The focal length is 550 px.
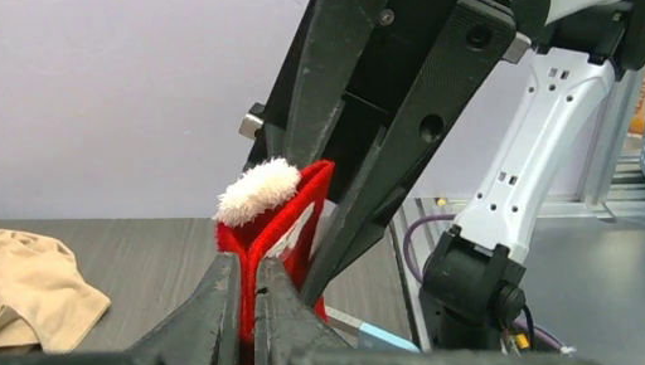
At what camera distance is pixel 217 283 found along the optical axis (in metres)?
0.115

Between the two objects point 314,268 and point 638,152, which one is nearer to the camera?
point 314,268

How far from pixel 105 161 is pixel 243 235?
74.4 cm

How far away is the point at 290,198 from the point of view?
15.5cm

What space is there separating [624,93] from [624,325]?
327 mm

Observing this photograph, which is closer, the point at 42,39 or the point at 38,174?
the point at 42,39

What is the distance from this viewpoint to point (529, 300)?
0.683 metres

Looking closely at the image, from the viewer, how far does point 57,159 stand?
817 millimetres

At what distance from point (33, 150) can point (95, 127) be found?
116mm

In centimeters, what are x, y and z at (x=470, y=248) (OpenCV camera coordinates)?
(13.6, 6.2, 52.9)

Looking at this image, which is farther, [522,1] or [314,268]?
[522,1]

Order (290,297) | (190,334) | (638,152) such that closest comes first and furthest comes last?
1. (190,334)
2. (290,297)
3. (638,152)

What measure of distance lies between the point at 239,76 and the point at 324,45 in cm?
59.7

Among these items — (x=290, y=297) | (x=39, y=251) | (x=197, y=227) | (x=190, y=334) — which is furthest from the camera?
(x=197, y=227)

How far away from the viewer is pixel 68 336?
60.1cm

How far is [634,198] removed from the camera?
34.62 inches

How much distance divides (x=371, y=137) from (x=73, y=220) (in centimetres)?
75.9

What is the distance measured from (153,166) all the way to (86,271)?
0.193 metres

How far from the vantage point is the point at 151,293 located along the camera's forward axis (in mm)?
685

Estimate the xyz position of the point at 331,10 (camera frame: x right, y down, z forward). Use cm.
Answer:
(0.2, -5.7, 18.5)

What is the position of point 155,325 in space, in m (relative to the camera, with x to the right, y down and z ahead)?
(-0.204, 0.174, 0.638)

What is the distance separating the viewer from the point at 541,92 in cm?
52.7

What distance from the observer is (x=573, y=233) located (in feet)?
2.643
